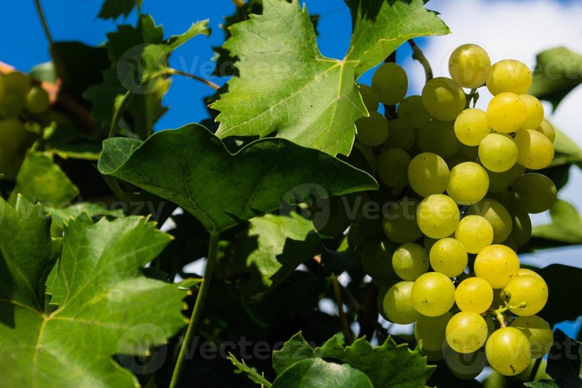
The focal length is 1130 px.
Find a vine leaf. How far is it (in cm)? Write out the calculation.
Pixel: (224, 172)
Edge pixels: (97, 164), (373, 185)
Size in the image = √((373 − 97)² + (185 − 164)²) = 277 px
True size ≈ 12.1 cm
Distance = focal length × true size / size in the image = 1130 × 12.1 / 277 = 49.4 cm
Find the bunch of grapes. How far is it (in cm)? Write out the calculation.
Pixel: (458, 207)
Edge pixels: (450, 55), (483, 364)
Size in the image = √((483 − 450)² + (364 − 55)²) = 311 px
True size ≈ 14.7 cm
Distance = focal length × true size / size in the image = 1130 × 14.7 / 311 = 53.4 cm
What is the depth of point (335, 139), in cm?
51.8
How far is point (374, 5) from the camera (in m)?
0.555
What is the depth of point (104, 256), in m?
0.475
